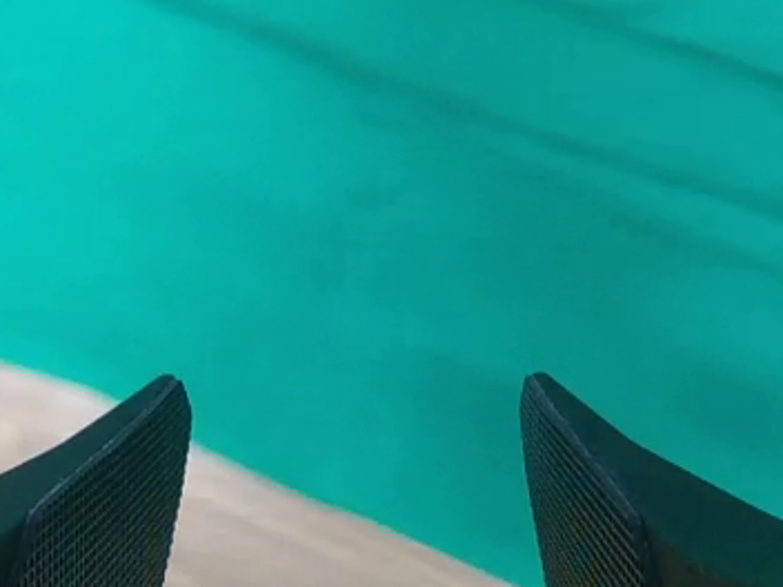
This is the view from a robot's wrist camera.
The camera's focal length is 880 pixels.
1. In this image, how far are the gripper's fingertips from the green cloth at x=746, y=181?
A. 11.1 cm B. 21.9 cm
A
